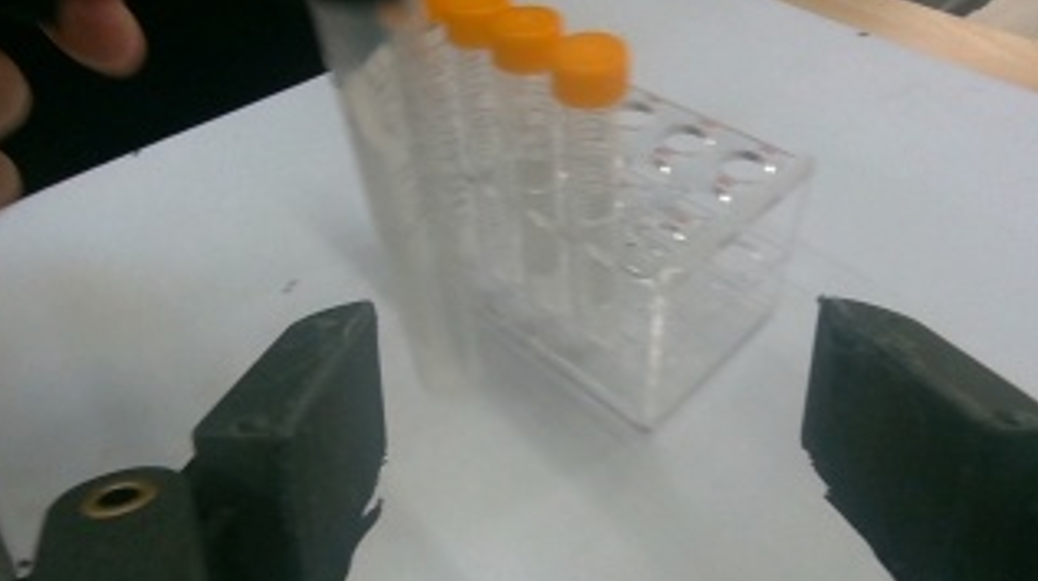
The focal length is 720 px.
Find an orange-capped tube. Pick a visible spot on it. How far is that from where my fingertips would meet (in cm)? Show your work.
Where the fingertips would meet: pixel (601, 399), depth ≈ 11.2 cm
Orange-capped tube: pixel (527, 24), depth ≈ 19.5 cm
Ahead = object depth - fingertip depth = 19.5 - 11.2 = 8.3 cm
Right of the fingertips ≈ -1.4 cm
Down from the fingertips ≈ -9.8 cm
Total distance = √(ahead² + right² + down²) = √(8.3² + (-1.4)² + (-9.8)²) = 12.9 cm
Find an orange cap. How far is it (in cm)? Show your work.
Pixel: (589, 54)
Edge pixels: (553, 70), (625, 70)
Apparent size = 625 - 553 = 72 px
Actual size ≈ 1.8 cm
Distance from the camera = focal length · actual size / apparent size = 720 · 1.8 / 72 = 18.0 cm
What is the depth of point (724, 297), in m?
0.273
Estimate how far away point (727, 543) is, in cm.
22.5
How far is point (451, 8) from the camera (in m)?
0.206
